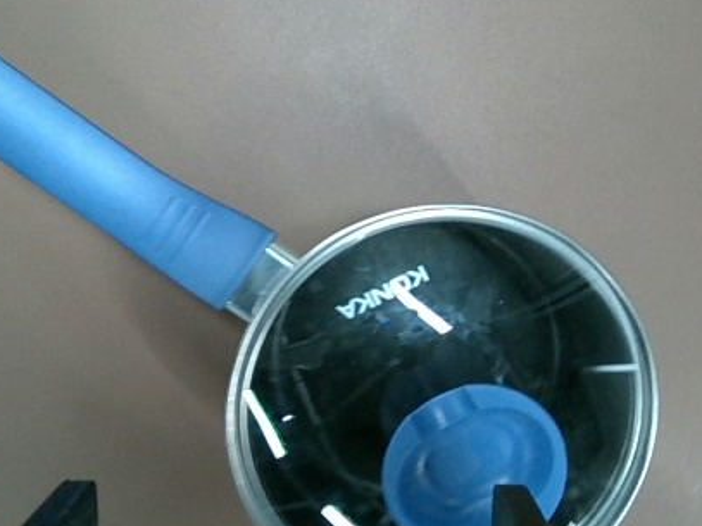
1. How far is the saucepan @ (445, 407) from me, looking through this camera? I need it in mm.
219 mm
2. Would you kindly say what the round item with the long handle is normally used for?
It is normally used for cooking or heating food and liquids on a stove.
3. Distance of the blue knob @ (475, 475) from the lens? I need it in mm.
224 mm
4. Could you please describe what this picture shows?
A saucepan with a blue handle and a glass lid with a blue knob rests on a plain brownish surface, with dark gripper tips visible at the bottom edge.
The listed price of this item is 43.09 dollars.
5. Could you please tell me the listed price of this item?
The listed price is 43.09 dollars.
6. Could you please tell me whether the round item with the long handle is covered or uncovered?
It is covered.
